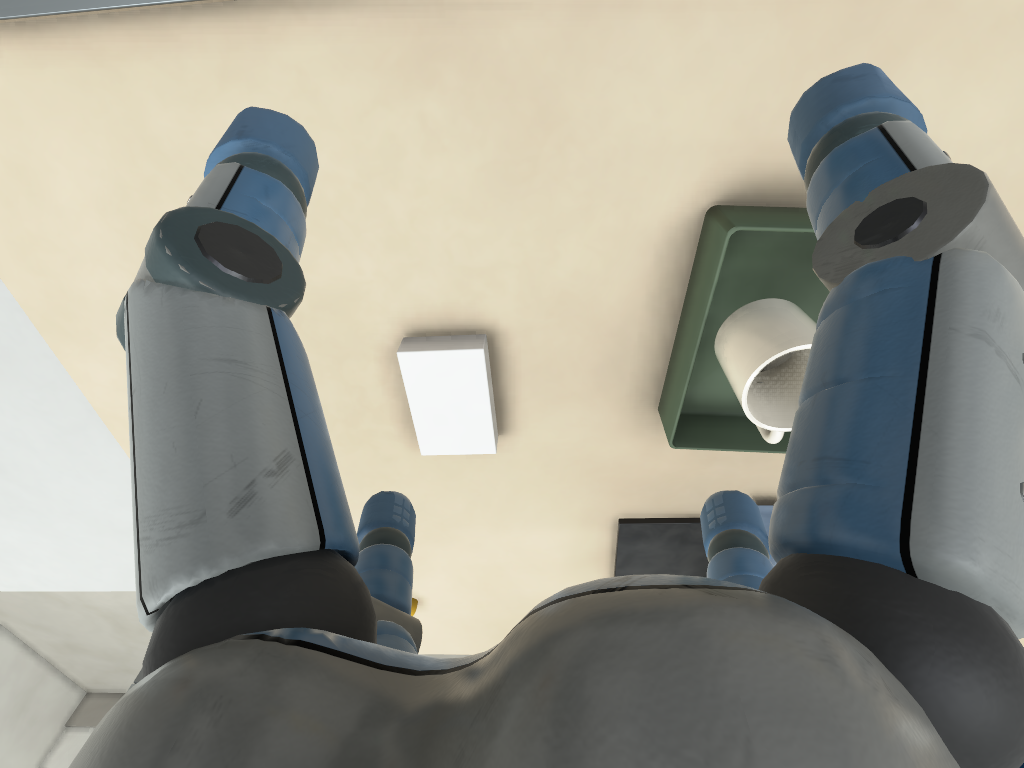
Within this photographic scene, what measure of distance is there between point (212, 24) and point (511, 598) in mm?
878

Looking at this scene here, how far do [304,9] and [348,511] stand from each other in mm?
492

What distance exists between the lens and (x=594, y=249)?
50.7 cm

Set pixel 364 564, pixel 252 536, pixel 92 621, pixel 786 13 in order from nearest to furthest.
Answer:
pixel 252 536 → pixel 364 564 → pixel 786 13 → pixel 92 621

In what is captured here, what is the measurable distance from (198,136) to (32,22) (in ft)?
0.463

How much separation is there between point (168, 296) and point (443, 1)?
0.444 m

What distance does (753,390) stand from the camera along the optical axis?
18.58 inches

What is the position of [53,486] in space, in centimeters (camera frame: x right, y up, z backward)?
(-78.8, -17.6, -83.8)

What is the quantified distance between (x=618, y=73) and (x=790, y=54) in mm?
141

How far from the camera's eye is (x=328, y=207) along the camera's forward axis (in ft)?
1.619

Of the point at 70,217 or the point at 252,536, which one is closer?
the point at 252,536

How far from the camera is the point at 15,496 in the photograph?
85.8 cm

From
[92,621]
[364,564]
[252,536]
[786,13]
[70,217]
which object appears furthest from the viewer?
[92,621]

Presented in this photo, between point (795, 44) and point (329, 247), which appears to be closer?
point (795, 44)

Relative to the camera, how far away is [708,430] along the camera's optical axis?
0.592 meters

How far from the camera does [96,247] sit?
0.529 meters

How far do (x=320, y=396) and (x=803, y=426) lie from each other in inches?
25.29

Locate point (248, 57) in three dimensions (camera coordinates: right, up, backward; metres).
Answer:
(-0.228, 0.283, -0.422)

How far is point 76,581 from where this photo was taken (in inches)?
39.74

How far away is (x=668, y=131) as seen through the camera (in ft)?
1.447

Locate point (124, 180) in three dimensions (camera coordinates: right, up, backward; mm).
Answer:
(-387, 203, -487)

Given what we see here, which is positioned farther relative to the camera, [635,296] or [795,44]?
[635,296]

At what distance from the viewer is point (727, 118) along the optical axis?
1.421 ft
